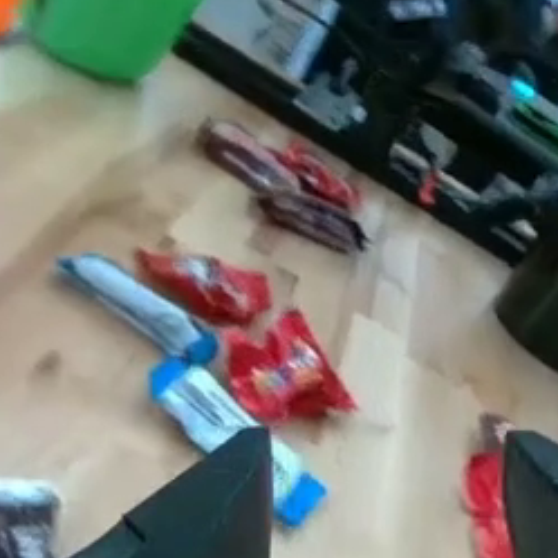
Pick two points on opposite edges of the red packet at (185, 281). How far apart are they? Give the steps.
True size ≈ 7.5 cm
Opposite edges: (140, 267), (268, 308)
Size in pixels = sqrt((268 - 140)^2 + (308 - 267)^2) = 134 px
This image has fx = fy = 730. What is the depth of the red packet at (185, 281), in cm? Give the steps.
Depth = focal length * true size / size in pixels = 730 * 7.5 / 134 = 40.9 cm
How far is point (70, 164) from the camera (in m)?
0.449
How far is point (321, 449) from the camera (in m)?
0.366
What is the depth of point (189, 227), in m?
0.468
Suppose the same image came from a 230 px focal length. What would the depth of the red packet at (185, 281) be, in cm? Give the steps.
Depth = focal length * true size / size in pixels = 230 * 7.5 / 134 = 12.9 cm
